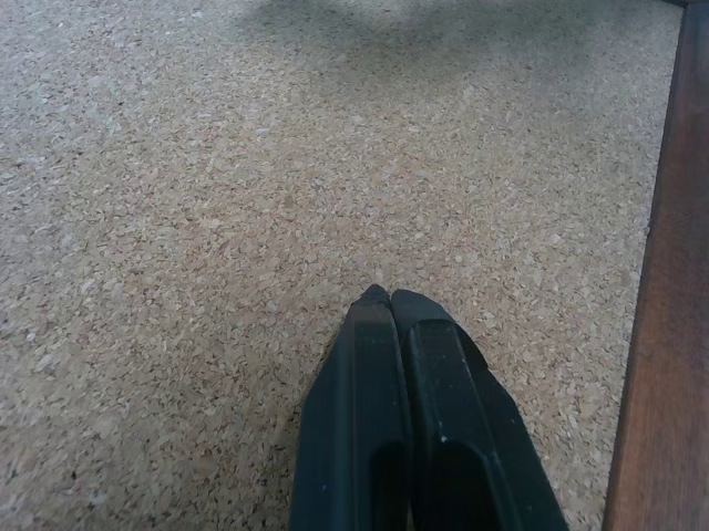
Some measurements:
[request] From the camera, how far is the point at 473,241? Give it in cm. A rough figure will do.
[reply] about 12 centimetres
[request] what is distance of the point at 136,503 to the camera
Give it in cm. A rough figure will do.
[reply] about 8 centimetres
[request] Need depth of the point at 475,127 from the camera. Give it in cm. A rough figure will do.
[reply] about 14 centimetres
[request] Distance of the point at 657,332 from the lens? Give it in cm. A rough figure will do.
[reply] about 11 centimetres
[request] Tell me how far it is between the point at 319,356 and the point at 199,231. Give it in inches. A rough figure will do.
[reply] about 2 inches
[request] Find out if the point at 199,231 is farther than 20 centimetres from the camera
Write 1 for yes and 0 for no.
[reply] 0
